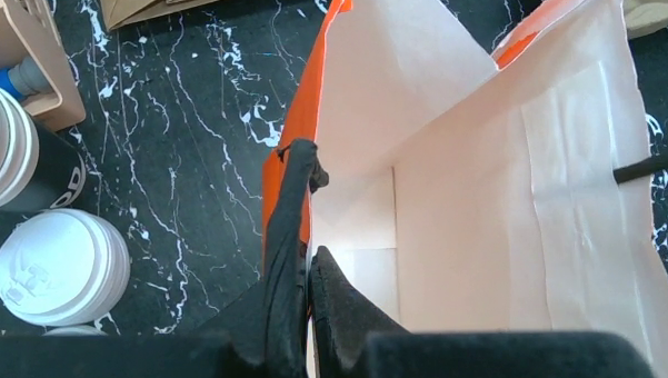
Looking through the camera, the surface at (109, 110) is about 0.41 metres away.
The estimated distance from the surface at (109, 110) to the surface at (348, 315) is 0.39 metres.
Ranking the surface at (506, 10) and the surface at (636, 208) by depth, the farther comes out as the surface at (506, 10).
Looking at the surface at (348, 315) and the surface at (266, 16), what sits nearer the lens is the surface at (348, 315).
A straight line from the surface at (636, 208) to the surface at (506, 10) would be 0.34 metres long.
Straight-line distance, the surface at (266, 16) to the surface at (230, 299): 0.25 metres.
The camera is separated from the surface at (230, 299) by 0.39 metres.
